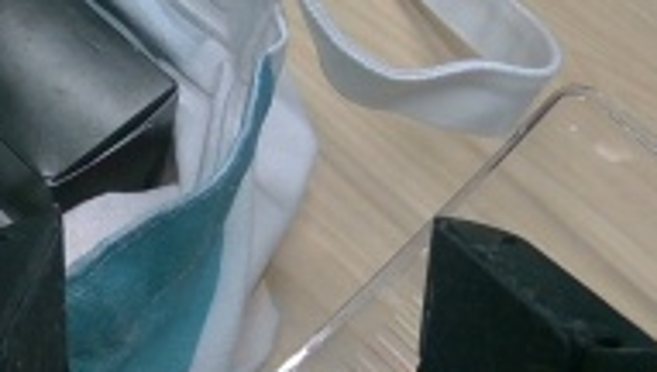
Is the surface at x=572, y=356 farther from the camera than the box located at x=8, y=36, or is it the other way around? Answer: The box located at x=8, y=36
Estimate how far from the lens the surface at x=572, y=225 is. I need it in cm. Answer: About 30.4 cm
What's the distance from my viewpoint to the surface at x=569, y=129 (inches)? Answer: About 13.0 in
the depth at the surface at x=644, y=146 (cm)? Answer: About 33.9 cm
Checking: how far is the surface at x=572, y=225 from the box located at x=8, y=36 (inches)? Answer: About 8.5 in
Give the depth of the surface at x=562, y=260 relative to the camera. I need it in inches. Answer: About 11.6 in
